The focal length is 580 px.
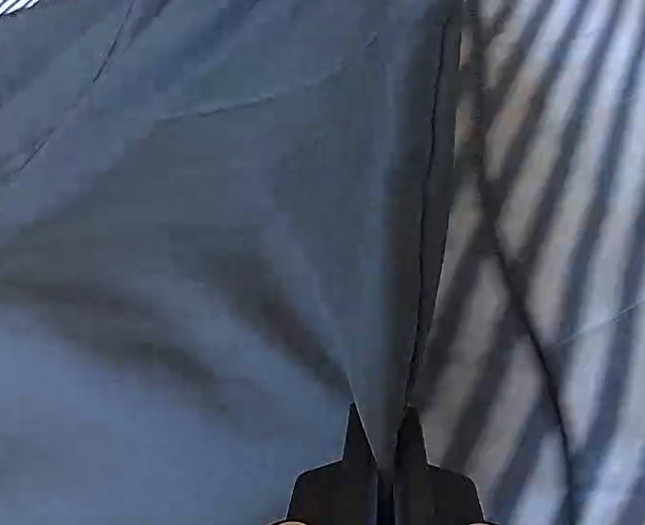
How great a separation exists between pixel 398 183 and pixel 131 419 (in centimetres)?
10.9

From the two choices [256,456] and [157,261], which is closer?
[256,456]

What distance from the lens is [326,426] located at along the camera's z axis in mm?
159

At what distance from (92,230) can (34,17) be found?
0.628 ft

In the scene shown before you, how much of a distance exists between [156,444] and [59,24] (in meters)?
0.258

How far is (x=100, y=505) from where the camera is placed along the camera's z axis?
6.21 inches

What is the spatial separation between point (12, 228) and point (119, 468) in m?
0.121

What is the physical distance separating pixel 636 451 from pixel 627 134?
13.8 cm

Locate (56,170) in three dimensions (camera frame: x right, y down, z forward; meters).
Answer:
(-0.120, -0.041, 0.237)

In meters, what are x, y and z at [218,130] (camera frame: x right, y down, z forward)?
(-0.043, -0.054, 0.232)

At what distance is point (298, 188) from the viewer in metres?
0.203

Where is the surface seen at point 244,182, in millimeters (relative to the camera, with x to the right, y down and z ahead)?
(-29, -30, 212)

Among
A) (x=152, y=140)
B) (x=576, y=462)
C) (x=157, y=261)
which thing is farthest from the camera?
(x=152, y=140)

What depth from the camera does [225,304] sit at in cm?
18.0

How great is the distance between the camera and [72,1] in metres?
0.305

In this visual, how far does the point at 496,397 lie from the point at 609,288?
0.058 m

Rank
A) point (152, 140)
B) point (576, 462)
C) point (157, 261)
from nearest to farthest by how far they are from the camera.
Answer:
point (576, 462) < point (157, 261) < point (152, 140)

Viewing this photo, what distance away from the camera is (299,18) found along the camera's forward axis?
0.254 metres

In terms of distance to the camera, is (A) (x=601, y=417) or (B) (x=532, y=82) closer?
(A) (x=601, y=417)

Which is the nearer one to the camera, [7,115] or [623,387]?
[623,387]

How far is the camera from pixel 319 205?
19.6 centimetres

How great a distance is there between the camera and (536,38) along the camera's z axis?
264 millimetres

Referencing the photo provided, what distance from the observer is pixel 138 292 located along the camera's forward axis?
18.9cm
